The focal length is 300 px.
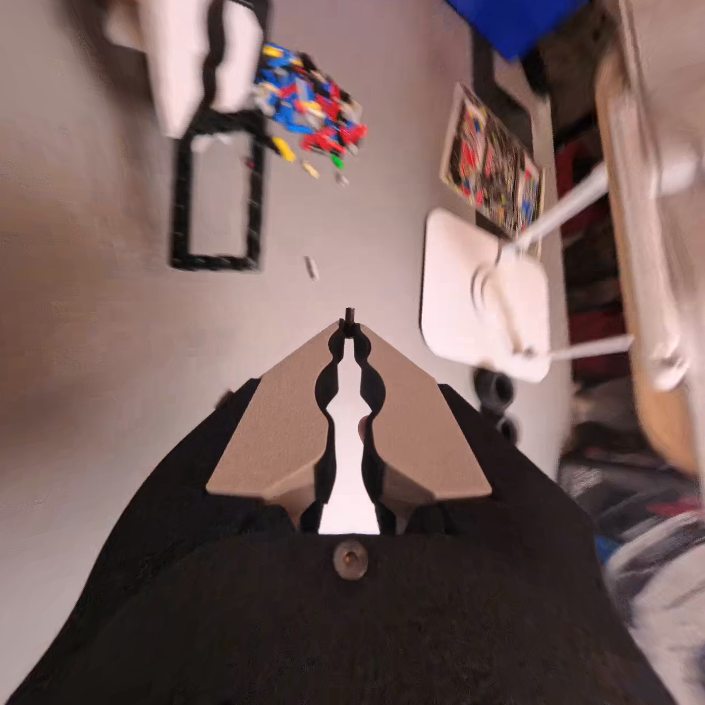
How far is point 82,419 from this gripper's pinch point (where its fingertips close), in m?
0.166

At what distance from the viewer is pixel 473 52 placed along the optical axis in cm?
42.8

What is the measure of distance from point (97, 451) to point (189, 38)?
0.233m

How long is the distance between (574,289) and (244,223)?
7.129ft

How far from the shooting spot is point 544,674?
0.039 m

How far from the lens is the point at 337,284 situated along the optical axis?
0.874 feet

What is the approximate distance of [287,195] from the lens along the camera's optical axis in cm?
25.5

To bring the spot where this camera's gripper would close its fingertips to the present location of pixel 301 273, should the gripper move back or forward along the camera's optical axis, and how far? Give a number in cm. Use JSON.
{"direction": "forward", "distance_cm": 9.8}

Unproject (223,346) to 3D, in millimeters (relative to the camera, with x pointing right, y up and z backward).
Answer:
(-93, 5, -213)

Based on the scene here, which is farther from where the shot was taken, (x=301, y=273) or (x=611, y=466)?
(x=611, y=466)

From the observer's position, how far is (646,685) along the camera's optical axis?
4.0 centimetres

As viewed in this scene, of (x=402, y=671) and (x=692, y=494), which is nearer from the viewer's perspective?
(x=402, y=671)

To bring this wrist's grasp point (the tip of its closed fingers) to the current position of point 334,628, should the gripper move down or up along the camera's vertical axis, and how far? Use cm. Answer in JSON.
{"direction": "down", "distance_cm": 5.4}

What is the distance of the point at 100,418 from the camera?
0.573ft

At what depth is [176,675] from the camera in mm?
38

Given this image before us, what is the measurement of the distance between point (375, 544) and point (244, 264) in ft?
0.512

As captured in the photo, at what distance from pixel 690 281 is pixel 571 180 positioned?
1993mm

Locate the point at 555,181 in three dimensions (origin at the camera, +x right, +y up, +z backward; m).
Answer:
(0.336, 0.284, -0.491)

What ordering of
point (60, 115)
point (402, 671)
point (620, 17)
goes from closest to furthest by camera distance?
1. point (402, 671)
2. point (60, 115)
3. point (620, 17)

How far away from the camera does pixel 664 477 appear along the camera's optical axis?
30.4 centimetres

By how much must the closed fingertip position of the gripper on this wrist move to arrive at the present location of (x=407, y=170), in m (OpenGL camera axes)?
(0.061, 0.188, -0.177)

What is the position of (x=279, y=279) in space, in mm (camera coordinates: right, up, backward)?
(-59, 59, -241)

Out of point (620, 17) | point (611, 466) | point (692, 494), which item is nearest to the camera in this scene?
point (620, 17)

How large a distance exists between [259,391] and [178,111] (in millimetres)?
177

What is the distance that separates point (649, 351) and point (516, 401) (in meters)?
0.186

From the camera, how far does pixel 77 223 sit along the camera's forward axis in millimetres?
183

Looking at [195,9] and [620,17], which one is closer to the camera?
[195,9]
